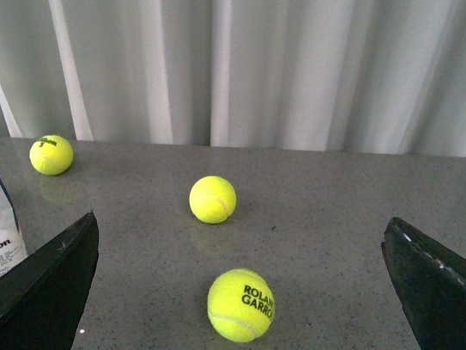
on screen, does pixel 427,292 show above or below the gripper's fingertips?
below
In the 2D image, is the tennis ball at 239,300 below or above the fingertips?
below
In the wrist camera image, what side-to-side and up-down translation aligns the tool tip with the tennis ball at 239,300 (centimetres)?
right 2 cm, then down 22 cm
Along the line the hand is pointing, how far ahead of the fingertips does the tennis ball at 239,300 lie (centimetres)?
13 cm
